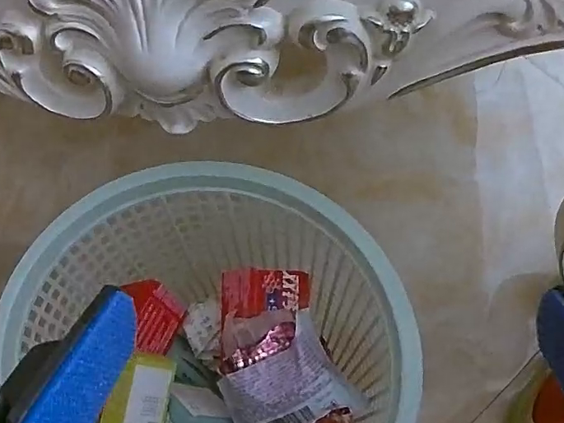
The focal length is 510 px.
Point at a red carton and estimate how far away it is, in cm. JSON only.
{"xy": [249, 293], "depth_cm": 31.6}
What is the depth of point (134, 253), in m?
0.338
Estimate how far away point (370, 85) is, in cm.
26.1
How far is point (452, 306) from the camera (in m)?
0.499
